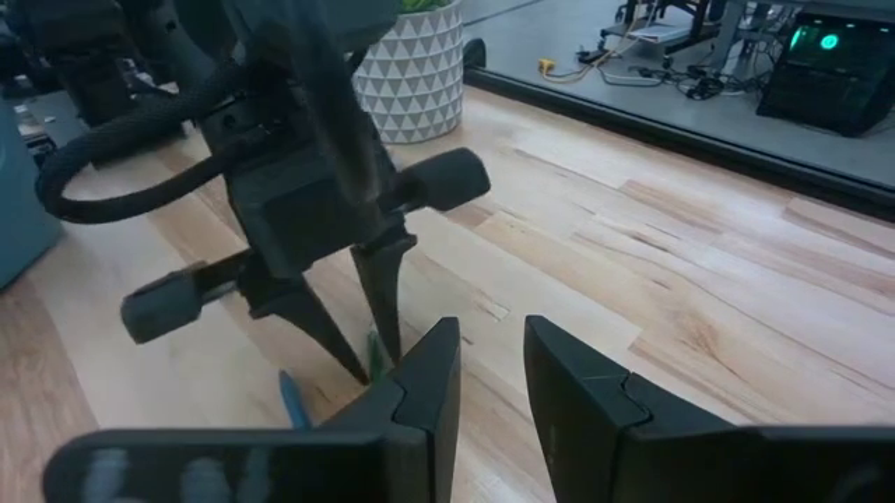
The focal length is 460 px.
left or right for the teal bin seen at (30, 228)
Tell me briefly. From what I can see, left.
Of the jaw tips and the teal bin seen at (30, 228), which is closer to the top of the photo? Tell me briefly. The teal bin seen at (30, 228) is closer to the top edge than the jaw tips.
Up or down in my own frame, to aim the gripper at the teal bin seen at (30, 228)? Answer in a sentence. Move the gripper down.
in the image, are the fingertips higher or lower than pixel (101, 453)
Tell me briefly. In the image, the fingertips appear higher than pixel (101, 453).
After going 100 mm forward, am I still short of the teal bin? yep
